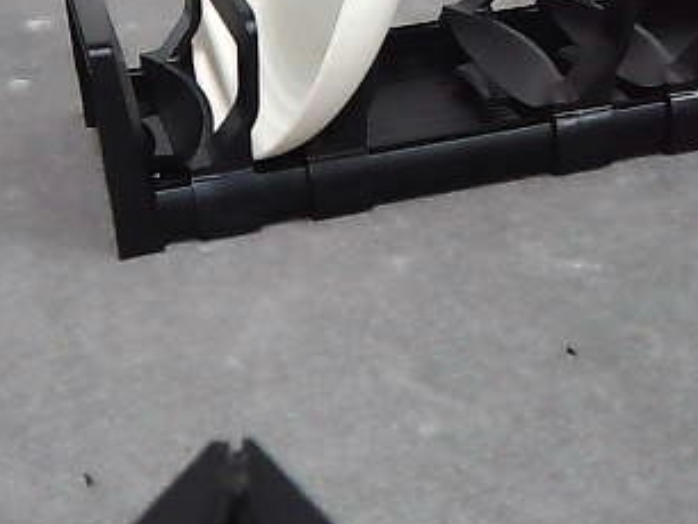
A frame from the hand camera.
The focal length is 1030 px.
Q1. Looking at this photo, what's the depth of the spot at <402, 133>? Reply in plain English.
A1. Roughly 41.9 cm.

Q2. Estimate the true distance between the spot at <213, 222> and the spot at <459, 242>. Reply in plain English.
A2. Straight line: 8.5 cm.

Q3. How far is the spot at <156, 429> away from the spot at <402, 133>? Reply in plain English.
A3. Straight line: 18.2 cm.

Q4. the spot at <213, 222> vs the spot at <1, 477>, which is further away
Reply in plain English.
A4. It would be the spot at <213, 222>.

